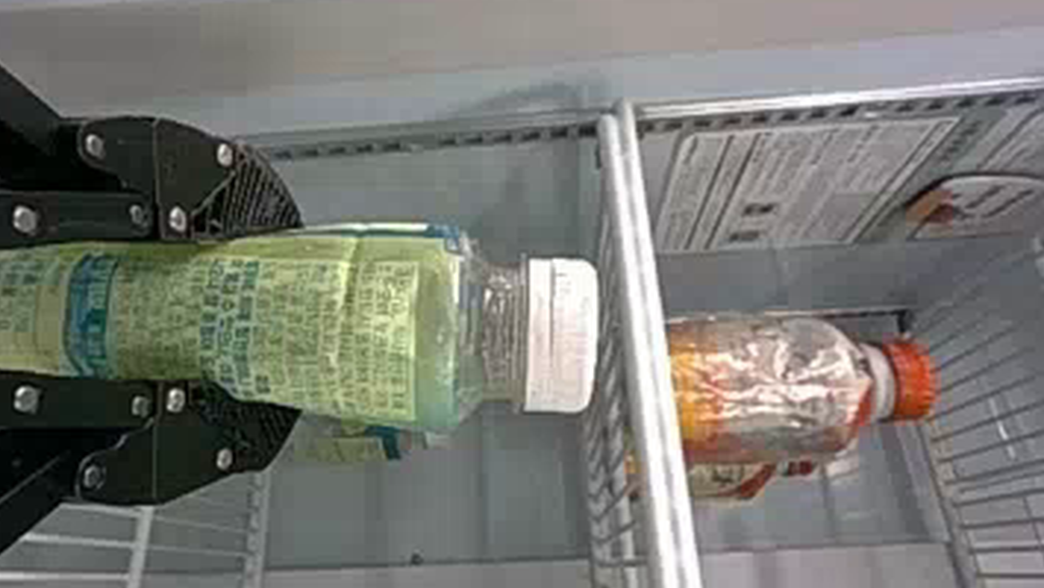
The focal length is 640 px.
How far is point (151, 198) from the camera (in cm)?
12.9
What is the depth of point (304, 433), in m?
0.395
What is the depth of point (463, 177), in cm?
35.1
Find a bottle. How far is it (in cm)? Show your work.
Pixel: (780, 386)
Opposite edges: (801, 318), (801, 457)
Size in pixels = 457 − 318 = 139 px
Real size ≈ 6.0 cm
Distance = focal length × real size / size in pixels = 640 × 6.0 / 139 = 27.6 cm
